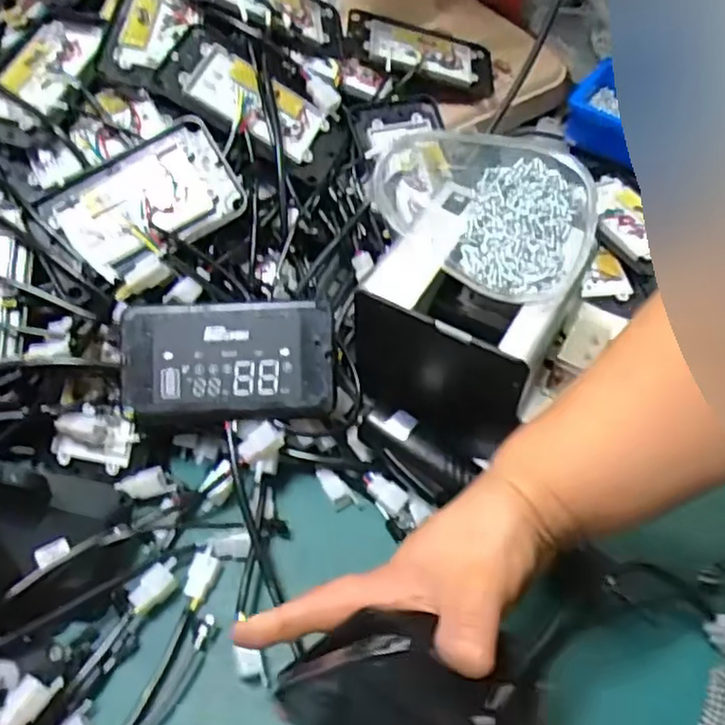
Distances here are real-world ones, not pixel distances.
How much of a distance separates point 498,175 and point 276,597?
0.33 m

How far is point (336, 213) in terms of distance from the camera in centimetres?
59.9

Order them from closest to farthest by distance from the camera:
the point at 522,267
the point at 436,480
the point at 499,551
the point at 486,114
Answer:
the point at 499,551, the point at 522,267, the point at 436,480, the point at 486,114

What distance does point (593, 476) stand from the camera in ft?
1.09

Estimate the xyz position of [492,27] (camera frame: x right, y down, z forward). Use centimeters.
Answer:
(15.2, -39.3, 80.2)

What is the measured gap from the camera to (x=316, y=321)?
49.5 centimetres

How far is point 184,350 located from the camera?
1.633 feet

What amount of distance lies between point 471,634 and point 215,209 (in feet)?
1.25

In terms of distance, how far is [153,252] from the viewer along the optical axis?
0.51m

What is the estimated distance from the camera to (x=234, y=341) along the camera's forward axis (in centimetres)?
49.8

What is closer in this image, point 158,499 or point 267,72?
point 158,499

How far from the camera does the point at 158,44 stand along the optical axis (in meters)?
0.58

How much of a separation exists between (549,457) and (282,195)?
1.086 feet

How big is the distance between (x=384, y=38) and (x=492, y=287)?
394 millimetres

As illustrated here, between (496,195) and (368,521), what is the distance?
0.25 metres

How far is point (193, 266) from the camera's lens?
0.52 meters

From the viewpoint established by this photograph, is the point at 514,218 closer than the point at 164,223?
Yes

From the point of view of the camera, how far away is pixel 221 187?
53.5 centimetres

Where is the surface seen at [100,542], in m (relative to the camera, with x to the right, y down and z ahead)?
(-0.177, 0.121, 0.461)

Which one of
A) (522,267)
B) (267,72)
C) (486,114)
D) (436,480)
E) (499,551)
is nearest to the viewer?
(499,551)

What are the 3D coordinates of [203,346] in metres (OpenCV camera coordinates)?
(-0.116, -0.011, 0.498)

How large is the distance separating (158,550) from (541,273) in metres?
0.33

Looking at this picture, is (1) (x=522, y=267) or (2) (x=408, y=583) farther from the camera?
(1) (x=522, y=267)
